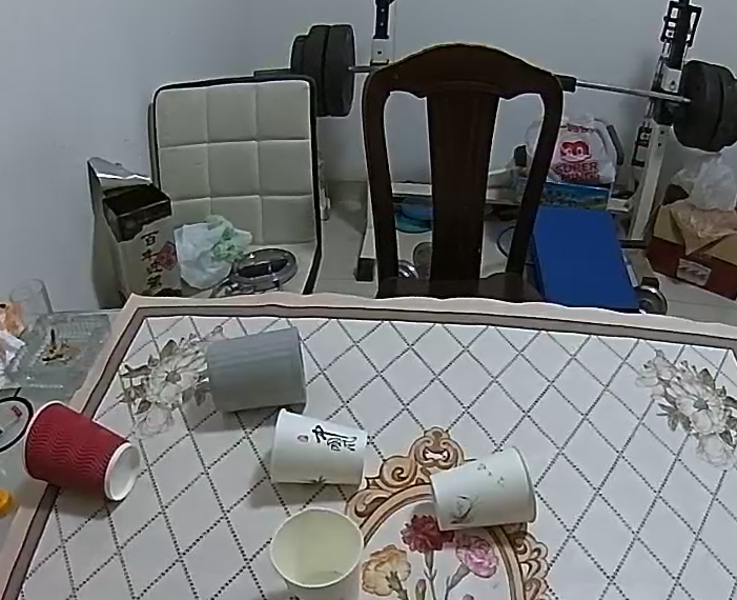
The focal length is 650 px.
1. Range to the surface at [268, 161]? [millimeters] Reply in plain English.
The surface at [268, 161] appears at a camera distance of 1573 mm.
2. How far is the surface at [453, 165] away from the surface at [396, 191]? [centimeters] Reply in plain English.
The surface at [453, 165] and the surface at [396, 191] sit about 126.1 cm from each other.
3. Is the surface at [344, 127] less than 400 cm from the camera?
Yes
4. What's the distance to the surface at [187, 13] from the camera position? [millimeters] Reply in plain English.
From where the picture was taken, the surface at [187, 13] is about 1697 mm away.
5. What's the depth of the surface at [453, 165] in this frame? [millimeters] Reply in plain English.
The surface at [453, 165] sits 1420 mm from the camera.
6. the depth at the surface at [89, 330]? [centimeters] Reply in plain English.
Relative to the camera, the surface at [89, 330] sits at a depth of 86.3 cm.
